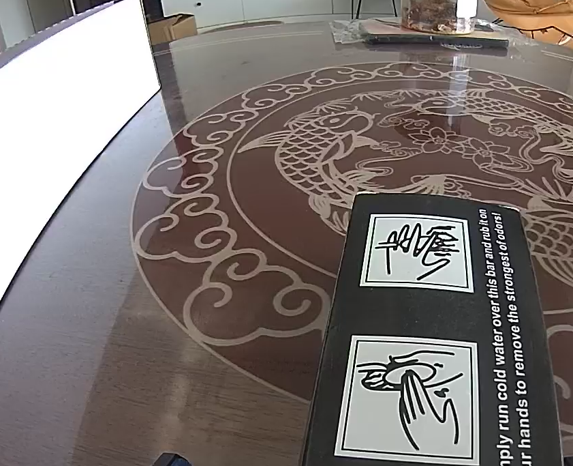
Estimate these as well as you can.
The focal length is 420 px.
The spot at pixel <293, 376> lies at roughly 13 cm from the camera.
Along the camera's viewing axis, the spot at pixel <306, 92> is 30 cm out.
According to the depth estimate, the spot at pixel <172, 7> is 268 cm from the camera.
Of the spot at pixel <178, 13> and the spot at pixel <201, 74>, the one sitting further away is the spot at pixel <178, 13>.
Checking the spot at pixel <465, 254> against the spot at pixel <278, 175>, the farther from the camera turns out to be the spot at pixel <278, 175>.
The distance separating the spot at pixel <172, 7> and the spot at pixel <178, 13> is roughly 7 cm.
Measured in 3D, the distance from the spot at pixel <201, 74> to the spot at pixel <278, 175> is 23 cm.
